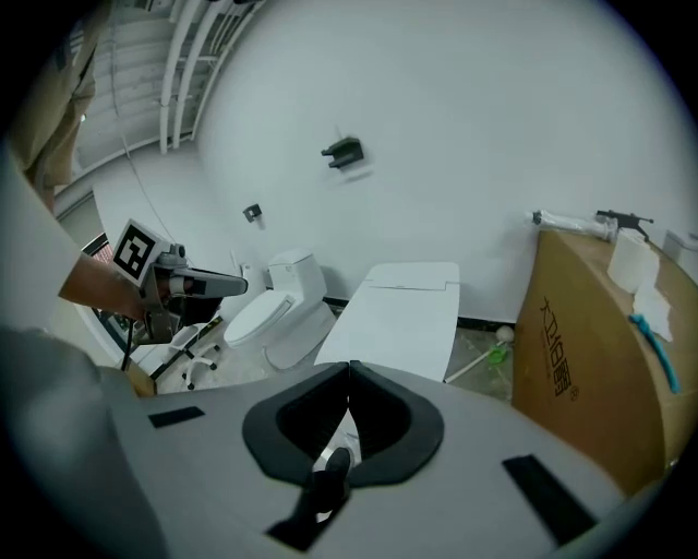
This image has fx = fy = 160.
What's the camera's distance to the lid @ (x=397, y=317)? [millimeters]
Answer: I'd say 506 millimeters.
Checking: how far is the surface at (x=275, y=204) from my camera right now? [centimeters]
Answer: It's 119.6 centimeters away.
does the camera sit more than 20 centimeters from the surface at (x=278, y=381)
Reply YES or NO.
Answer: NO
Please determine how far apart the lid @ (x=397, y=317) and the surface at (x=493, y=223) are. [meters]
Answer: It's about 0.561 meters.
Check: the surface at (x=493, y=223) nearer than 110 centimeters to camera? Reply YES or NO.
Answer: YES
